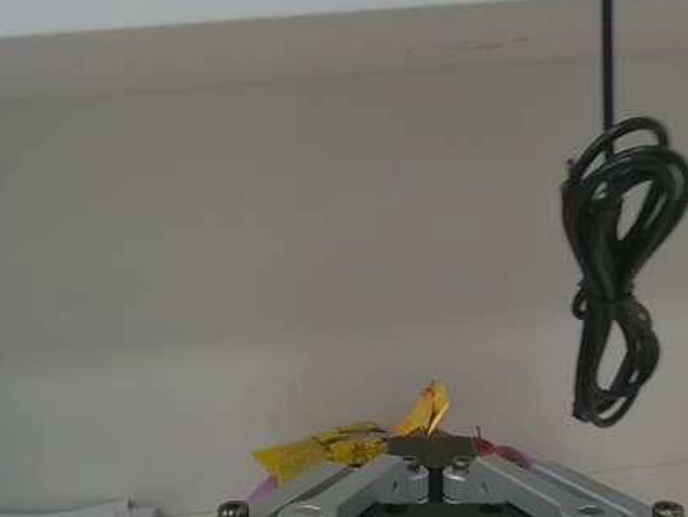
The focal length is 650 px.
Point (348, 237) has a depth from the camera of 0.481 meters.
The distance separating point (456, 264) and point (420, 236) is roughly 0.035 meters.
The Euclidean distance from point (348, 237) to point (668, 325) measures 0.261 meters.
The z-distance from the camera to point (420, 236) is 0.480 meters.
